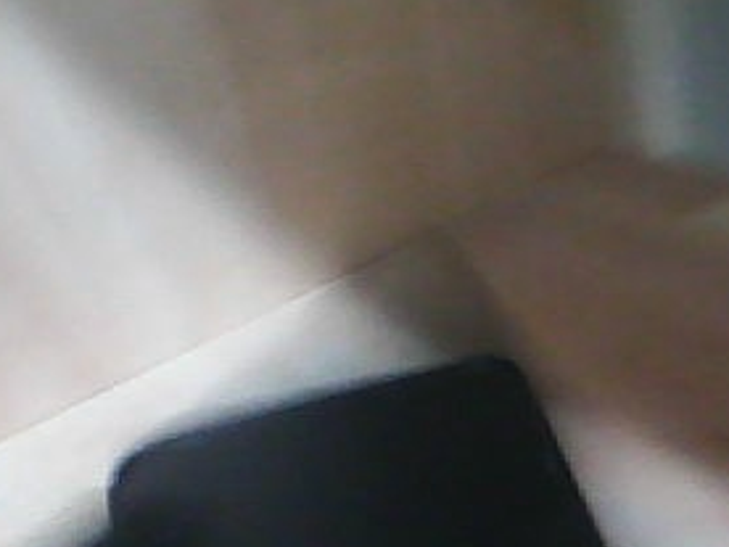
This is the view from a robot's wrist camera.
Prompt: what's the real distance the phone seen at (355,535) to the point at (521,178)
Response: Looks like 14.3 cm.

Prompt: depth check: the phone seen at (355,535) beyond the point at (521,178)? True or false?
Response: false

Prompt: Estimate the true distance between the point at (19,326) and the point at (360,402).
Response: I'd say 6.9 cm.

